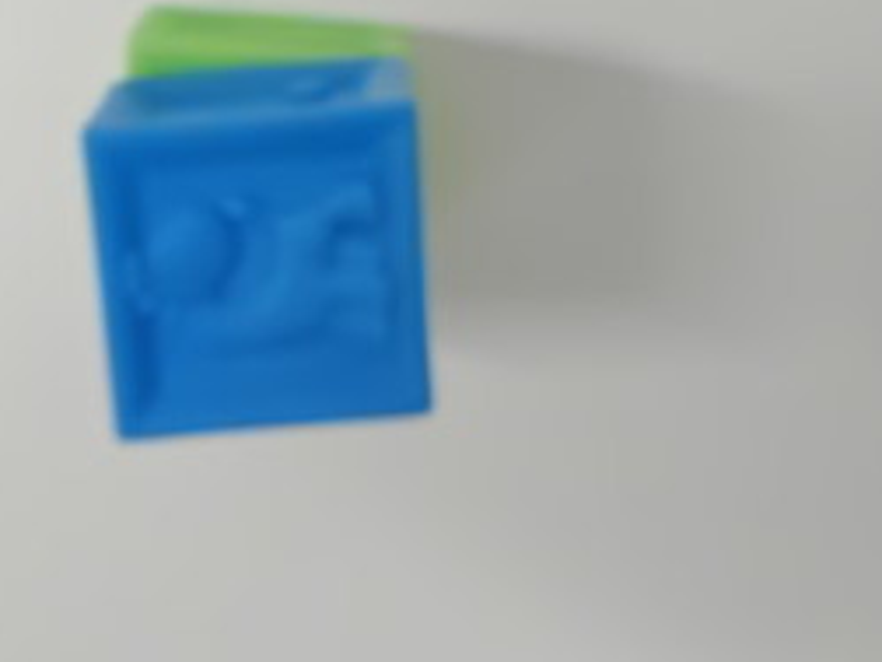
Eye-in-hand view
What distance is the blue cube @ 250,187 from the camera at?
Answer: 28.5 cm
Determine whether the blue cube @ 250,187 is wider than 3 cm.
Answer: yep
